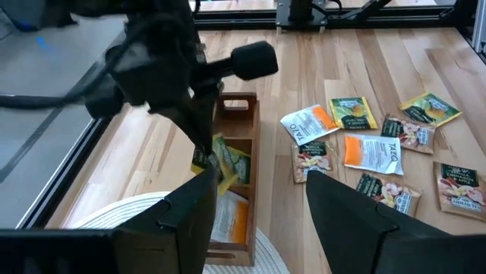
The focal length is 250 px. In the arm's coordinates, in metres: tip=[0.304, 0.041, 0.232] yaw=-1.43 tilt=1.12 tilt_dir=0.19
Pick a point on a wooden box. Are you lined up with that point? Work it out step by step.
Wooden box: at (237, 119)
Where the gripper would land, going straight down: below the image
Error right in the image ≈ -0.045 m
Error up in the image ≈ 0.267 m
Image right, in the arm's axes = (cos(yaw), sin(yaw)) = (cos(-1.43), sin(-1.43)) = (0.140, -0.990)
Image up, in the arm's axes = (-sin(yaw), cos(yaw)) = (0.990, 0.140)
Move = error right * image right + error up * image up = -0.045 * (0.140, -0.990) + 0.267 * (0.990, 0.140) = (0.258, 0.082) m
New position = tip + move = (0.304, 0.041) + (0.258, 0.082) = (0.562, 0.123) m
Length of the move = sqrt(0.258^2 + 0.082^2) = 0.271 m
Lined up (within 0.02 m)? 0.271 >= 0.02, so no
